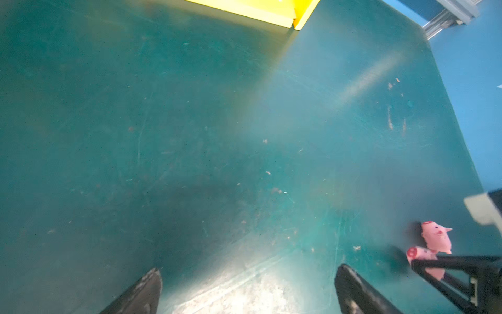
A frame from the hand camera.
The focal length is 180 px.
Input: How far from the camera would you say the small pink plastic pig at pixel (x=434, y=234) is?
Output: 11.5 inches from the camera.
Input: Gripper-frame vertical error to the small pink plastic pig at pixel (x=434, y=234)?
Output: Move 5.1 inches down.
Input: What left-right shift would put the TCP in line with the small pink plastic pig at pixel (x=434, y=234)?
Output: 12.5 inches right.
